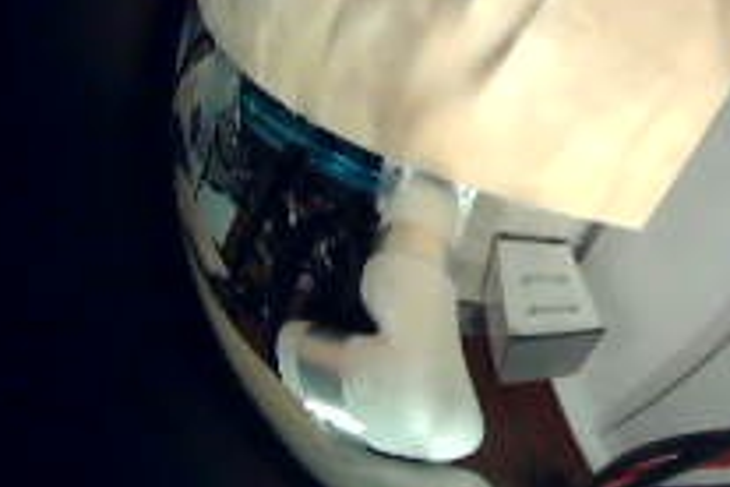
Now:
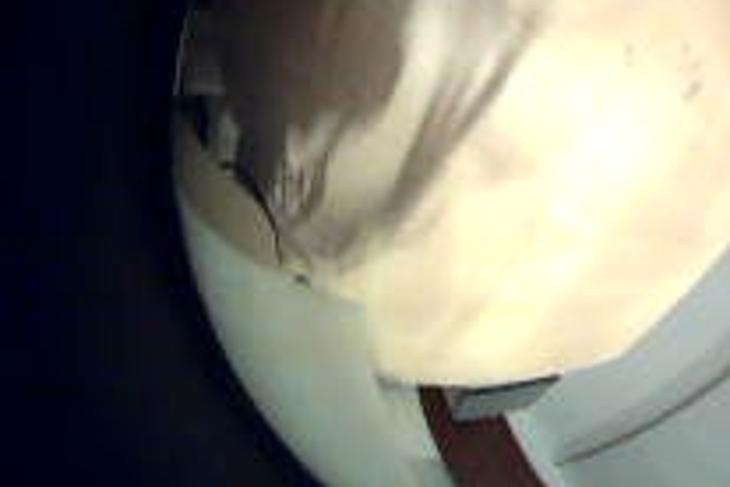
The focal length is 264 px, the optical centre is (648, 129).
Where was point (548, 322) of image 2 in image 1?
[574, 116]
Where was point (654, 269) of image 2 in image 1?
[650, 92]
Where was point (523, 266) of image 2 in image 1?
[560, 42]
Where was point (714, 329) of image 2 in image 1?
out of view
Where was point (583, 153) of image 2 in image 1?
out of view
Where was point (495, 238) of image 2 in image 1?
[548, 15]
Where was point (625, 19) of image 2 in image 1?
out of view
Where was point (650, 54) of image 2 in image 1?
out of view
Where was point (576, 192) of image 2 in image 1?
out of view
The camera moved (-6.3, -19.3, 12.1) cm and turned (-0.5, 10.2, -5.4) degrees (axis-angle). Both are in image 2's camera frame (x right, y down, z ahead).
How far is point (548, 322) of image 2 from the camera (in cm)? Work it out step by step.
Match in image 1: (574, 116)
Lens distortion: too large to triangulate
Depth ≈ 18.2 cm
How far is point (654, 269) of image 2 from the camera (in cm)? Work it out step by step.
Match in image 1: (650, 92)
Lens distortion: too large to triangulate
Depth ≈ 23.8 cm
